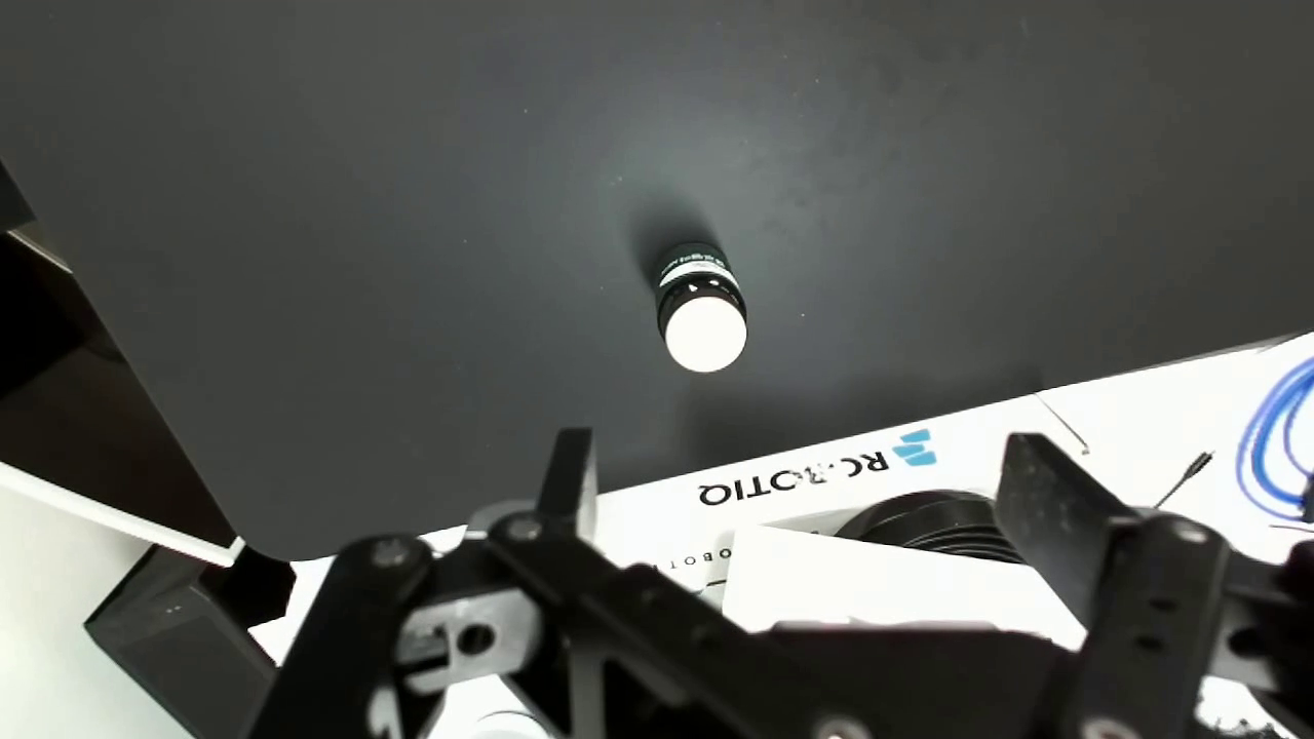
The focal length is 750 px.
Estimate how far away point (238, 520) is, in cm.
69.2
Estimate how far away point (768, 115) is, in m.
0.55
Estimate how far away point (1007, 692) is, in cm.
8.5
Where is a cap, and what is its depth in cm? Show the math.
Position in the image: (705, 335)
Opposite edges: (664, 333), (746, 333)
Span in pixels = 746 - 664 = 82 px
Real span ≈ 5.5 cm
Distance = focal length * real span / span in pixels = 750 * 5.5 / 82 = 50.3 cm
